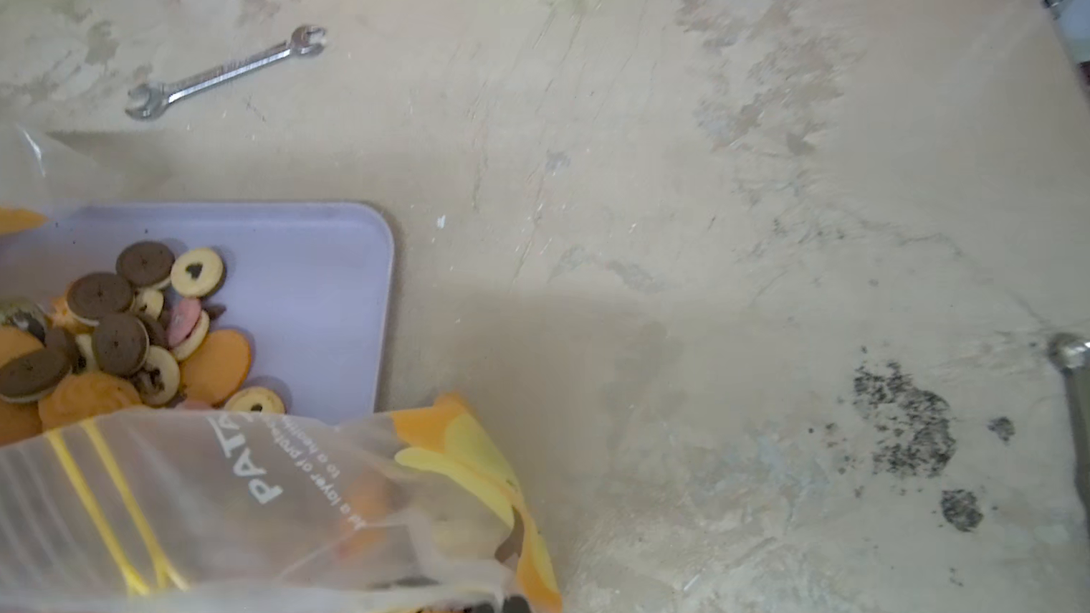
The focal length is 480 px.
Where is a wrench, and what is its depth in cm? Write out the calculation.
Position in the image: (153, 97)
Endpoints: (125, 110), (325, 31)
Size in pixels = √((325 − 125)² + (110 − 31)²) = 215 px
Real size ≈ 15.7 cm
Distance = focal length × real size ÷ size in pixels = 480 × 15.7 ÷ 215 = 35.1 cm
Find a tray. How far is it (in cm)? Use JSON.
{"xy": [307, 255], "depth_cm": 30.0}
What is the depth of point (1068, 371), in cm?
25.2
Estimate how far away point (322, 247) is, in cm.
30.1
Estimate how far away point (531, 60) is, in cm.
35.2
